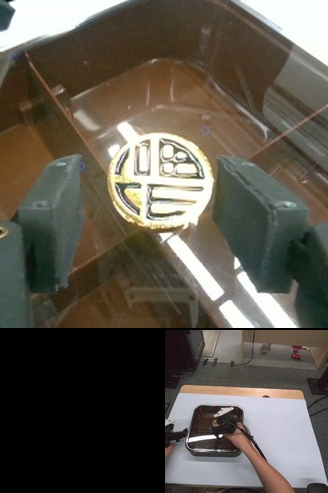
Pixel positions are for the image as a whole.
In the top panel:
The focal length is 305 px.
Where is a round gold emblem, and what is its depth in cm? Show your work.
Position in the image: (161, 182)
Edge pixels: (161, 133), (161, 228)
Size in pixels = 228 − 133 = 95 px
Actual size ≈ 3.1 cm
Depth = focal length × actual size / size in pixels = 305 × 3.1 / 95 = 10.0 cm
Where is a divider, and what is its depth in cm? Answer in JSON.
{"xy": [53, 98], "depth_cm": 17.3}
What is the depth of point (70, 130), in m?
0.175
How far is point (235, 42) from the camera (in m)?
0.196
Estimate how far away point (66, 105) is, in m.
0.216
